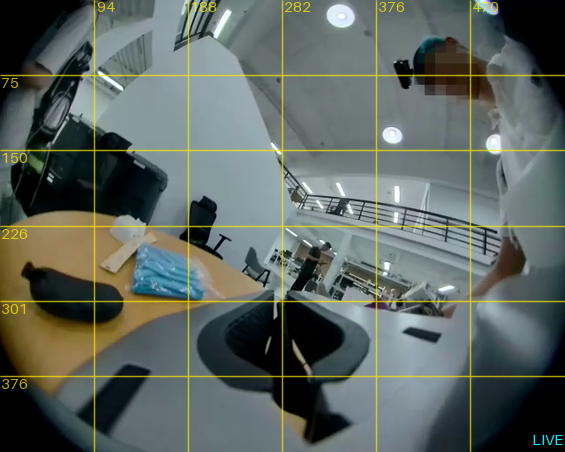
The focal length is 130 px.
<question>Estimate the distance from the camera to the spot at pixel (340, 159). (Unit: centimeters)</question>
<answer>Estimated at 515 cm.</answer>
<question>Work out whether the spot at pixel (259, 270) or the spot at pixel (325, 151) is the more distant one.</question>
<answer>The spot at pixel (325, 151) is more distant.</answer>
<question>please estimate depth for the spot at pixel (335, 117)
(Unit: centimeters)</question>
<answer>Roughly 397 cm from the viewpoint.</answer>
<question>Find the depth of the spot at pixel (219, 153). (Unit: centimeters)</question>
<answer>Looks like 188 cm.</answer>
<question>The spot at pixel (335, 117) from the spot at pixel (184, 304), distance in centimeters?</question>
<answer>That's roughly 606 cm.</answer>
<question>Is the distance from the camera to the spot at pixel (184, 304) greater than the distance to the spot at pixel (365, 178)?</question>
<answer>No.</answer>
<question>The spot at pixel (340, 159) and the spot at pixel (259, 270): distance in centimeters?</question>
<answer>Around 562 cm.</answer>
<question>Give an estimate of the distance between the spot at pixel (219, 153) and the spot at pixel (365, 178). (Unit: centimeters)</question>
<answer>I get 590 cm.</answer>
